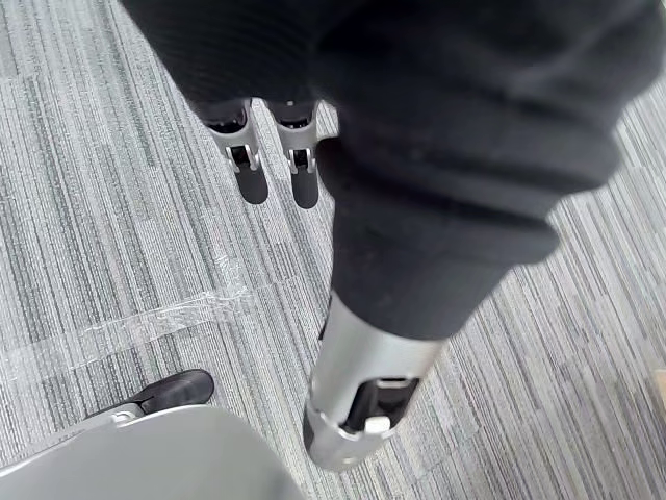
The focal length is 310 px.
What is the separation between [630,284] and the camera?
4.115 feet

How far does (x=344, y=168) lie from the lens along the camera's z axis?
53 millimetres

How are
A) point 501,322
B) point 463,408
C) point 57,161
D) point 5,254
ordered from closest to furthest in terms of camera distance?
point 5,254
point 57,161
point 463,408
point 501,322

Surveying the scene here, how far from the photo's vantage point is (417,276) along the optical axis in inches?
2.12

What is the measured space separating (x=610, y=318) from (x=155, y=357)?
140.6 cm

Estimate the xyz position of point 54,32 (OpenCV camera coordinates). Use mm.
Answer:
(-533, -420, 573)

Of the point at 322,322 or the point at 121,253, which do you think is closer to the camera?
the point at 121,253

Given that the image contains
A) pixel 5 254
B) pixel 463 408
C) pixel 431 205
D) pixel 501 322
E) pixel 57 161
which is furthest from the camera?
pixel 501 322

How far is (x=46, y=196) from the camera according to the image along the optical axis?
0.52m

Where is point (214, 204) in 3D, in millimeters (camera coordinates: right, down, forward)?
(-249, -108, 618)

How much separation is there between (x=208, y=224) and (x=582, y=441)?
1.15 m

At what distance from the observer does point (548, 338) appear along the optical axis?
3.113 ft

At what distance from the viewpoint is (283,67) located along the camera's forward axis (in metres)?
0.06

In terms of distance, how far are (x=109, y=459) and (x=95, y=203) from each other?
541mm

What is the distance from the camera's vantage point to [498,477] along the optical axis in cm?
74.5

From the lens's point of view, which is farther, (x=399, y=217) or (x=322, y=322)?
(x=322, y=322)

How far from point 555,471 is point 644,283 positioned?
37.98 inches

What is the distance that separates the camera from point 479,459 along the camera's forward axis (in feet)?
2.41

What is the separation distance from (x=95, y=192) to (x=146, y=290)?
0.19 m

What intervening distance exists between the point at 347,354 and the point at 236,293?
0.57 m

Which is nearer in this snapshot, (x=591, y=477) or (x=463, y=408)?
(x=463, y=408)

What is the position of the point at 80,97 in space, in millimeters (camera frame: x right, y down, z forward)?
(-472, -292, 567)

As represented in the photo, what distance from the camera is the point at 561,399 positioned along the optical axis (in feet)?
2.97
